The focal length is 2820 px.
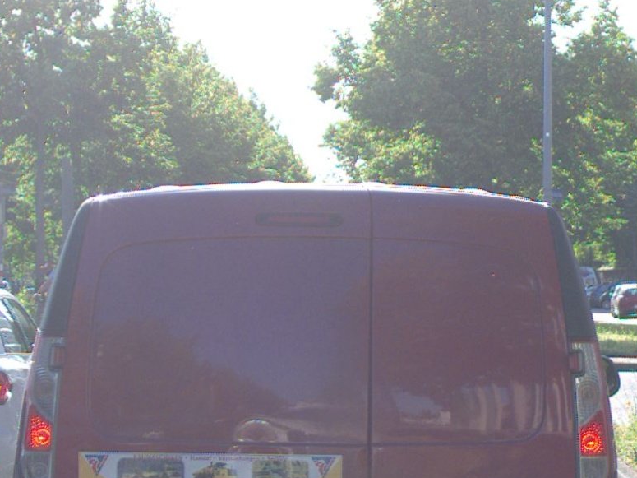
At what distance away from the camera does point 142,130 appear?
2718 inches

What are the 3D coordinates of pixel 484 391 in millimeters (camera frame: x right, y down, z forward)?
(442, 403, 7492)

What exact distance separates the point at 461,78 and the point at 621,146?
4494 millimetres

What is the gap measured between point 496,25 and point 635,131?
515 centimetres

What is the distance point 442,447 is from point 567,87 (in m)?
58.9

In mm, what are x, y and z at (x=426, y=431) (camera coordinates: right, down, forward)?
(286, 508, 7479)

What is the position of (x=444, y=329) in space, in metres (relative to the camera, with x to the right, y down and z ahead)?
(0.33, 0.24, 7.49)

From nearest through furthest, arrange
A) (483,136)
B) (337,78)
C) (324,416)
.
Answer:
(324,416) < (483,136) < (337,78)

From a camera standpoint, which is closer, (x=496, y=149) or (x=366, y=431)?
(x=366, y=431)

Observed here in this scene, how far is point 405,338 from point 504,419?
1.12 feet

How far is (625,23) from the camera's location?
228ft

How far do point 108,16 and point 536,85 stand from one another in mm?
10463

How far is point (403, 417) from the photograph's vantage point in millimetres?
7454

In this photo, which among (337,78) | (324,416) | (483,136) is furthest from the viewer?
(337,78)

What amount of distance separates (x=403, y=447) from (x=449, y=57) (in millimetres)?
59281

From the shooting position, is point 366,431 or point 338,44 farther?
point 338,44

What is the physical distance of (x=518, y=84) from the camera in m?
66.7

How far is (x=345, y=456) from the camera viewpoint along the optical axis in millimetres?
7467

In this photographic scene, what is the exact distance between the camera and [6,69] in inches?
2813

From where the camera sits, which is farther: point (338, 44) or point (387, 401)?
point (338, 44)

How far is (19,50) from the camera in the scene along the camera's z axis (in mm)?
67843

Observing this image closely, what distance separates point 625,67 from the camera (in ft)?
219

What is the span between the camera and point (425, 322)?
751cm
